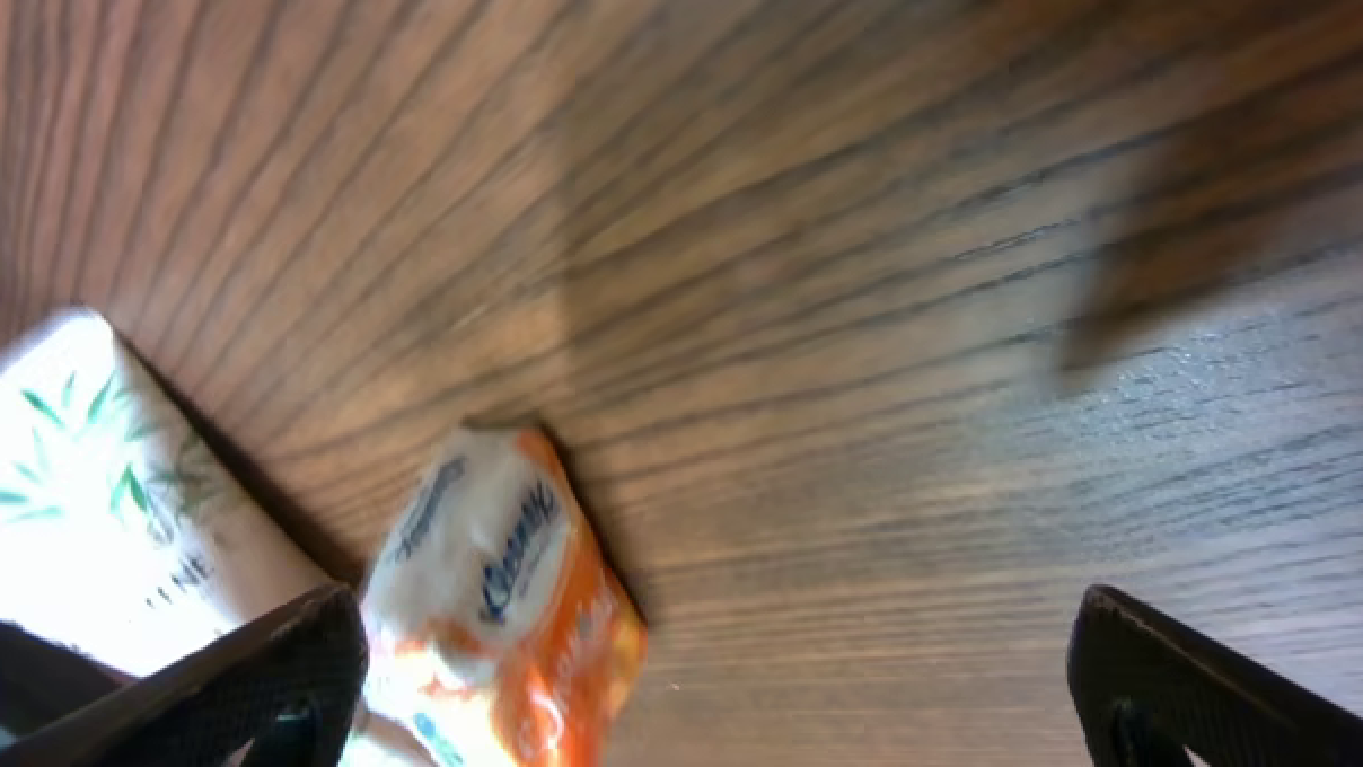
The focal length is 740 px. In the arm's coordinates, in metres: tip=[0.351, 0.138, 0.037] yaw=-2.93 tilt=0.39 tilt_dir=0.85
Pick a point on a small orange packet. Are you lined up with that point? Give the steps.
Small orange packet: pixel (502, 619)
Where the gripper would land: (795, 408)
Error right in the picture ≈ -0.044 m
Error up in the picture ≈ -0.034 m
Picture right, in the arm's axes = (cos(yaw), sin(yaw)) = (cos(-2.93), sin(-2.93)) = (-0.978, -0.210)
Picture up, in the arm's axes = (-sin(yaw), cos(yaw)) = (0.210, -0.978)
Move = error right * picture right + error up * picture up = -0.044 * (-0.978, -0.210) + (-0.034) * (0.210, -0.978) = (0.036, 0.042) m
Target = tip + move = (0.351, 0.138) + (0.036, 0.042) = (0.387, 0.180) m
Length of the move = sqrt(0.036^2 + 0.042^2) = 0.055 m
Lined up (within 0.02 m)? 0.055 >= 0.02, so no
